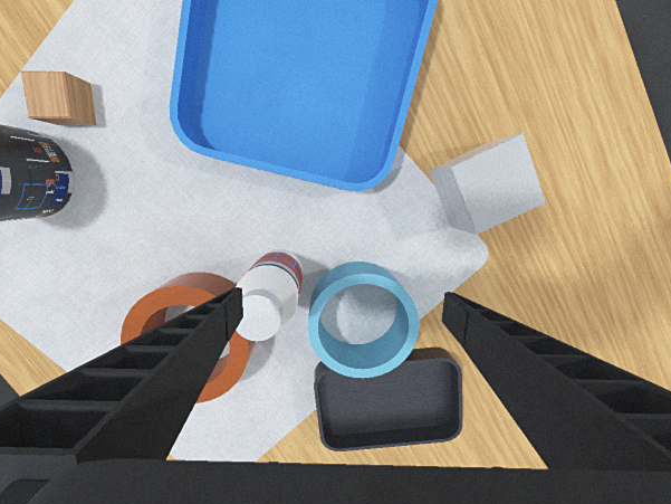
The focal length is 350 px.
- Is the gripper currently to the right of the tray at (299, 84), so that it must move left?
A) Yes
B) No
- A
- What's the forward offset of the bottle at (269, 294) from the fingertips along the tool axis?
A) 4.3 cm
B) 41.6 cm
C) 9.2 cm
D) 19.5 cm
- A
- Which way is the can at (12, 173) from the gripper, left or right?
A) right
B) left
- B
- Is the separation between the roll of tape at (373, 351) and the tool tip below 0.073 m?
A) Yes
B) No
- B
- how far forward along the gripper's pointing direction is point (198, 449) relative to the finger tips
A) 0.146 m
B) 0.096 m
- A
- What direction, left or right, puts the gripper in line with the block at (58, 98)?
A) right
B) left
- B
